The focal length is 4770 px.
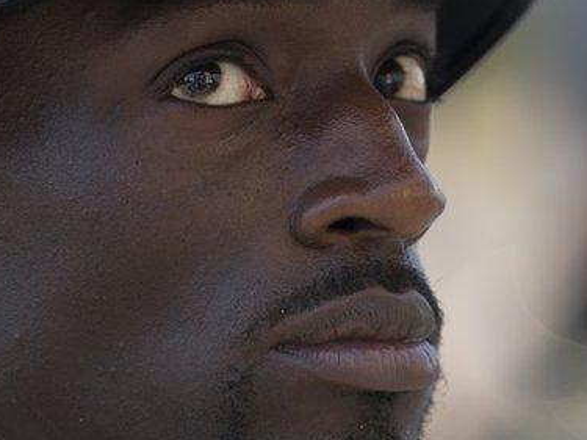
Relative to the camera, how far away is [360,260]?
16.8 feet

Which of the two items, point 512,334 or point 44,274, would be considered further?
point 512,334

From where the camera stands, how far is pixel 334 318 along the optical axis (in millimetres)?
5082

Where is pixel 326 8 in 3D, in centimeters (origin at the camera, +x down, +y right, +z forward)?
(-23, 4, 525)

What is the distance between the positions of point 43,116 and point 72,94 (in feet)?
0.16

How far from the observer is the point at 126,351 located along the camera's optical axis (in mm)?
5122

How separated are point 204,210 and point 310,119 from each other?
0.19 m

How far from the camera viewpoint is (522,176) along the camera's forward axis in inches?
492

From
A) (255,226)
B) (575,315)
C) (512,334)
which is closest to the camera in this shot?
(255,226)

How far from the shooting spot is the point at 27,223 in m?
5.18

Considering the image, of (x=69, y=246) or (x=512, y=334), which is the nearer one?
(x=69, y=246)

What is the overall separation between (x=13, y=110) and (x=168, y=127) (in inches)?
7.8

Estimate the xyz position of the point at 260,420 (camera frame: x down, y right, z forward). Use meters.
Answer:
(0.21, -0.03, 5.06)

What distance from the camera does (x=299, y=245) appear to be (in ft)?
16.6

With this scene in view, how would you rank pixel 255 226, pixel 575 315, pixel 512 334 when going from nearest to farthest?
pixel 255 226 → pixel 575 315 → pixel 512 334

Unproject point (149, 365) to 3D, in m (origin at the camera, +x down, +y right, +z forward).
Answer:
(0.16, -0.15, 5.10)

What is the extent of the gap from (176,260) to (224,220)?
0.22 feet

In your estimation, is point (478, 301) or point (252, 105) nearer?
point (252, 105)

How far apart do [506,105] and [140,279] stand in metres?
10.4

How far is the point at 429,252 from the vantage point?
14.9 metres

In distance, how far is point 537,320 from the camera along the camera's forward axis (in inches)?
427

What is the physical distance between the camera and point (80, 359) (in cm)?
516

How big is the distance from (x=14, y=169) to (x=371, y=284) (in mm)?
409
